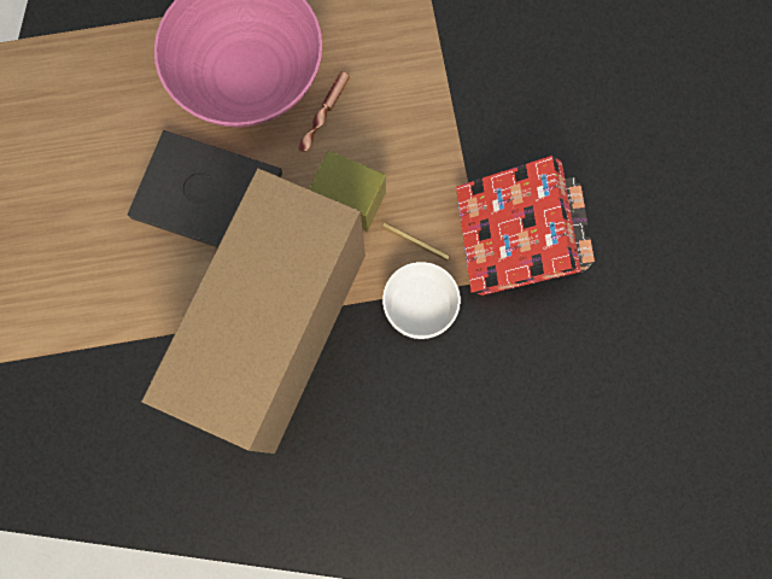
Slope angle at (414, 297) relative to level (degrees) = 0
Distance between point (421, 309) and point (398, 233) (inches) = 3
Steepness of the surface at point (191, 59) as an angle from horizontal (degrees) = 44
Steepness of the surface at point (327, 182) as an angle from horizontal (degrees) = 0
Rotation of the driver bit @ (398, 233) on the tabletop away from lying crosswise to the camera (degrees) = 28
